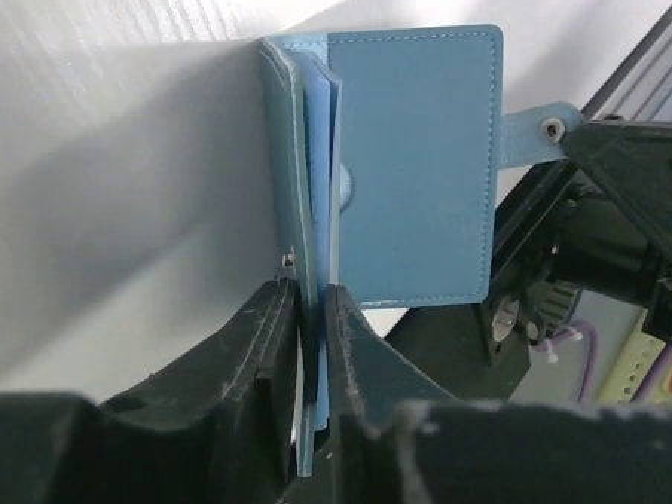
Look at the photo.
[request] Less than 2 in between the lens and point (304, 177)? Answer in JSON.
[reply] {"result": false}
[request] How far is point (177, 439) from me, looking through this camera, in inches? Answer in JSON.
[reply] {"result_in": 1.7}
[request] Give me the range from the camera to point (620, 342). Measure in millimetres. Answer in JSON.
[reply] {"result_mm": 598}
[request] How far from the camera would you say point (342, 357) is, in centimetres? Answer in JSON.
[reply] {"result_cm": 9.4}
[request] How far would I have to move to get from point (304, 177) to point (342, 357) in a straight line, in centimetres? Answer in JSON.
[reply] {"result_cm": 5.1}
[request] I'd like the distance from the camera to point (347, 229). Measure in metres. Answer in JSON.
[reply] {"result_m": 0.211}
